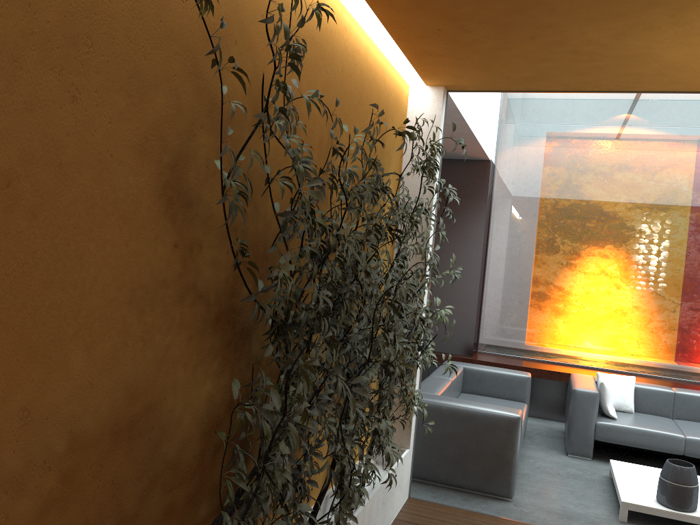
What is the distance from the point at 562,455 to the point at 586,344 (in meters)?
1.98

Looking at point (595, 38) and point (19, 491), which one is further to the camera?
point (595, 38)

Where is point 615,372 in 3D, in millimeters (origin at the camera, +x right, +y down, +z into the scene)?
(3186, 1316, 7271)

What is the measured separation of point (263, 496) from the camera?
6.05ft

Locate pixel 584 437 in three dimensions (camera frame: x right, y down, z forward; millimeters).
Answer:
(2222, 1659, 5736)

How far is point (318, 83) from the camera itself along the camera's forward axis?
2.80m

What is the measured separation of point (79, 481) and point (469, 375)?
17.2 ft

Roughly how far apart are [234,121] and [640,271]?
21.0ft

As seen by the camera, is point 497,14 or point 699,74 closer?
point 497,14

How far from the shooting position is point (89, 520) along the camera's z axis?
1623mm

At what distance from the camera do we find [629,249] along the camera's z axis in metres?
7.24

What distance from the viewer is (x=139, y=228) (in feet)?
5.59

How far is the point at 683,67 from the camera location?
3456mm

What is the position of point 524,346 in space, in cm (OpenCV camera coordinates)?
(220, 105, 763)

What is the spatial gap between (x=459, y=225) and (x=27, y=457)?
6.43m

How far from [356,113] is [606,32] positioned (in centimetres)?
133

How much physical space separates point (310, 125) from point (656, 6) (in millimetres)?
1634

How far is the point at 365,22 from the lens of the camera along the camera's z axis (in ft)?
27.1

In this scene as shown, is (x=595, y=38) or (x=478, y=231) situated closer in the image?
(x=595, y=38)

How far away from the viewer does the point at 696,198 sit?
23.0ft

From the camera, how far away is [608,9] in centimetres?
278

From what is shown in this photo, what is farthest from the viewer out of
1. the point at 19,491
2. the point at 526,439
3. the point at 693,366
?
the point at 693,366

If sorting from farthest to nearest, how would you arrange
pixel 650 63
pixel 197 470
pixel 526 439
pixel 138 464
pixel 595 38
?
pixel 526 439 > pixel 650 63 > pixel 595 38 > pixel 197 470 > pixel 138 464
